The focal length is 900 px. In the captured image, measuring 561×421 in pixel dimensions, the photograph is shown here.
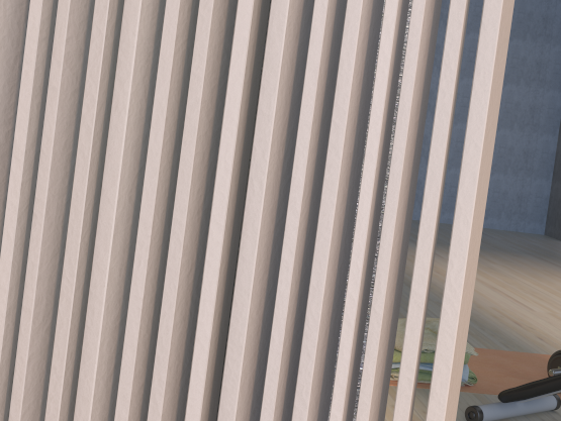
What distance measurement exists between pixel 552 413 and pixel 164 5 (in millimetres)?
3121

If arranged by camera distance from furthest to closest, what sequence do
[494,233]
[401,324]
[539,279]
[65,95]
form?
1. [494,233]
2. [539,279]
3. [401,324]
4. [65,95]

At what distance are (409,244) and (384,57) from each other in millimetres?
7145

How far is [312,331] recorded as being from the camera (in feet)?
2.48

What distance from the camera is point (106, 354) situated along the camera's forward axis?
0.74 metres

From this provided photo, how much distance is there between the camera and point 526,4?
9763 mm

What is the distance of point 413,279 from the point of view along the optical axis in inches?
30.1

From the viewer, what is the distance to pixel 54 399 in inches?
28.8

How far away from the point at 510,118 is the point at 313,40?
9.56 m

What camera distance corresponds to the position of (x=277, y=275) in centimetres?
79

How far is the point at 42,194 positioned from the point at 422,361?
304 cm

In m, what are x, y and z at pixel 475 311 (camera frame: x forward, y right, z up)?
(5.25, 1.13, -0.58)

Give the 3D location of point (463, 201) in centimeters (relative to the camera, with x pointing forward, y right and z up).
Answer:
(76, 15, 1)

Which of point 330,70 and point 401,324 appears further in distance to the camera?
point 401,324

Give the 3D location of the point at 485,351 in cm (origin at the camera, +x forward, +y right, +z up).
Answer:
(431, 97, -67)

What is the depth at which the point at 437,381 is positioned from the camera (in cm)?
78

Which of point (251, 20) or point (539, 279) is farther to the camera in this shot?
point (539, 279)

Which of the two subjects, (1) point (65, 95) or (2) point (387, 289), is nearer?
(1) point (65, 95)

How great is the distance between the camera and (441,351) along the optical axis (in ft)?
2.54

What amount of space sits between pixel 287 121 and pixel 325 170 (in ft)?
0.17

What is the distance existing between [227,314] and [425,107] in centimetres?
25

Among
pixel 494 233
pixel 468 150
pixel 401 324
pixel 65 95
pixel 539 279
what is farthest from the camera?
pixel 494 233

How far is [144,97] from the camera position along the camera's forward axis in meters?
0.73
